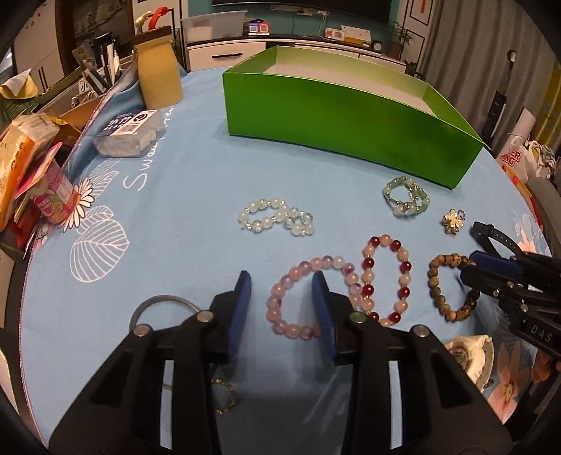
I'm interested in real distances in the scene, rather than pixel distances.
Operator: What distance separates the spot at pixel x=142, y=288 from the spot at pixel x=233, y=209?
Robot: 3.5 in.
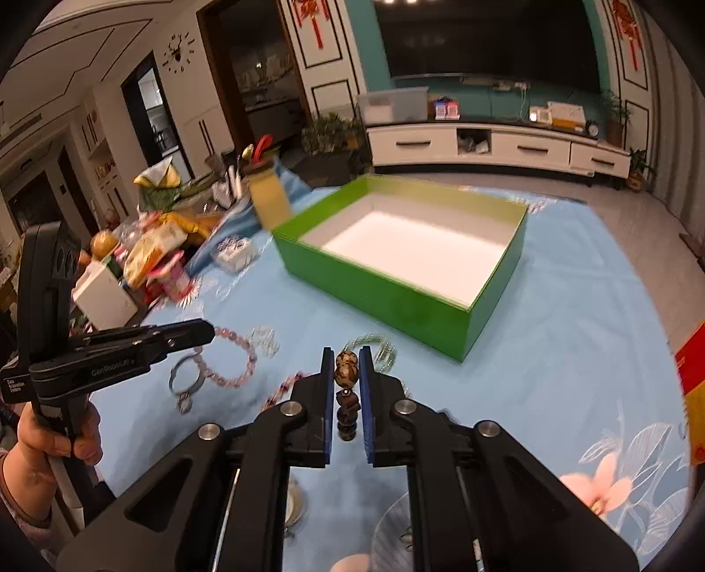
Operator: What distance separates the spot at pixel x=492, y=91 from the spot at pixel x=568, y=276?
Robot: 75.8 in.
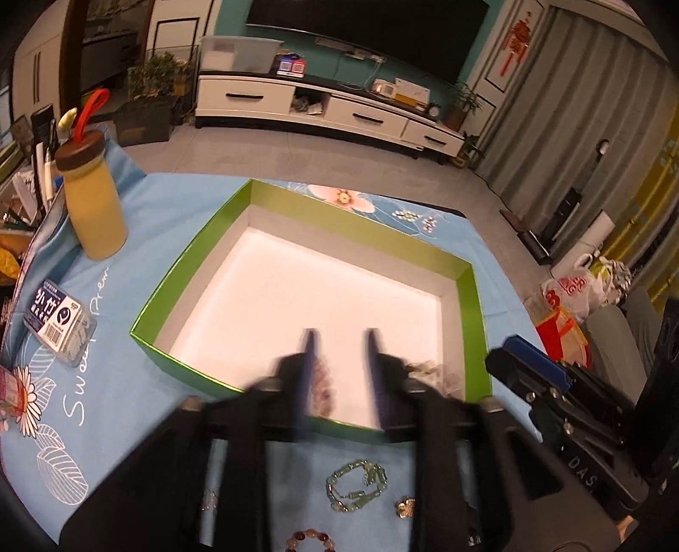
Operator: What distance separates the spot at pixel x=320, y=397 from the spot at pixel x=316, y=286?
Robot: 4.8 in.
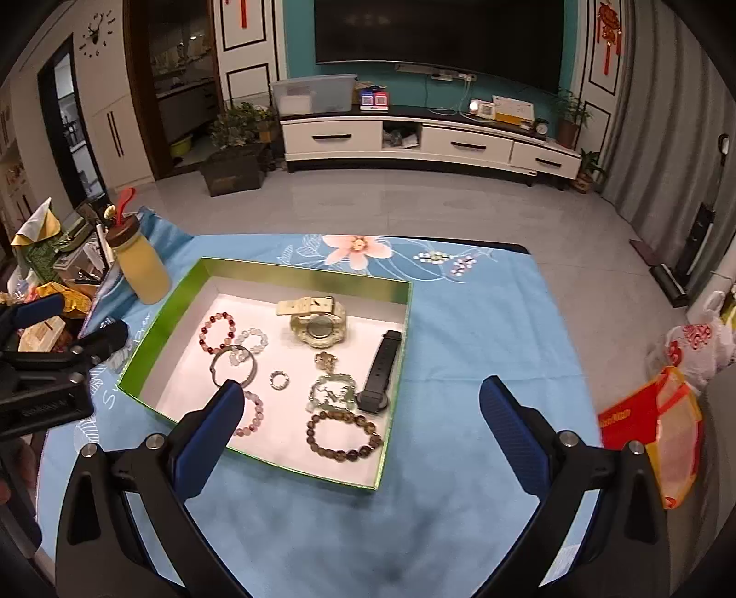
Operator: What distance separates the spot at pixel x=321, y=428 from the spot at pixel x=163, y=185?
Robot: 98.9 in.
